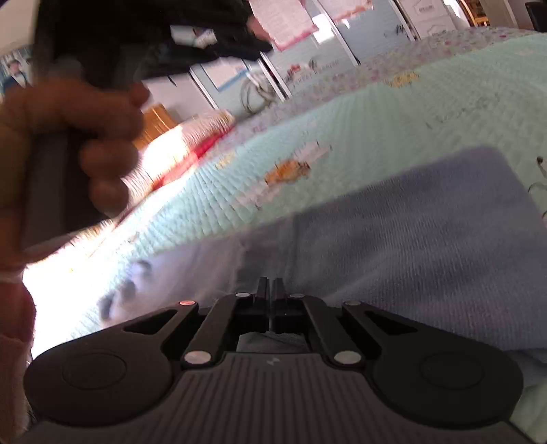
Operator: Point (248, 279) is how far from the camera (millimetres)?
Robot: Approximately 190 mm
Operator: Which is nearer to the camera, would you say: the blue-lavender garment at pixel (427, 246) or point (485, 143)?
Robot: The blue-lavender garment at pixel (427, 246)
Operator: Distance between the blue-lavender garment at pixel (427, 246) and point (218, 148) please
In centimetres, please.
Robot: Approximately 120.9 cm
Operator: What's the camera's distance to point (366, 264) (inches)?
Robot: Approximately 5.7 in
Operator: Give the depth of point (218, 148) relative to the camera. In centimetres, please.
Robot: Approximately 120.7 cm
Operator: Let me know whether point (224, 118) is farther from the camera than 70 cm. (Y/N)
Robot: Y
